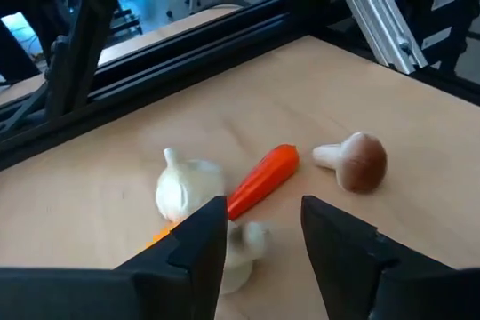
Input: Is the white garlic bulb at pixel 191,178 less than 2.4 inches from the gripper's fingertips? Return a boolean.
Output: True
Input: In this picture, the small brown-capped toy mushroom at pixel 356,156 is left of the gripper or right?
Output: Right.
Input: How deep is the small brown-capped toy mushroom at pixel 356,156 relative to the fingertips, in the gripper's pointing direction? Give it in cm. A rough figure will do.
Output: ~2 centimeters.
